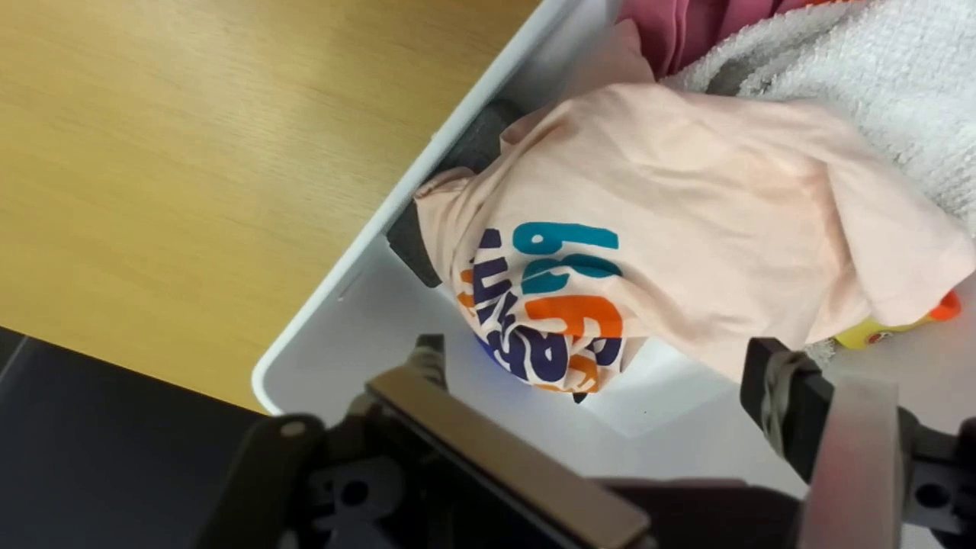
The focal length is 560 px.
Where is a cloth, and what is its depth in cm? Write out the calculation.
Location: (696, 219)
Opposite edges: (519, 377), (835, 116)
Size in the image = √((835 − 519)² + (377 − 116)²) = 410 px
Actual size ≈ 18.1 cm
Depth = focal length × actual size / size in the image = 560 × 18.1 / 410 = 24.7 cm
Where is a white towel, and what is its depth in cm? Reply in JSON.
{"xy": [875, 56], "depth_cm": 21.9}
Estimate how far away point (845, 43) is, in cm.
21.9
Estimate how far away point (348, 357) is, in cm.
33.6
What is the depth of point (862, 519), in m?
0.08
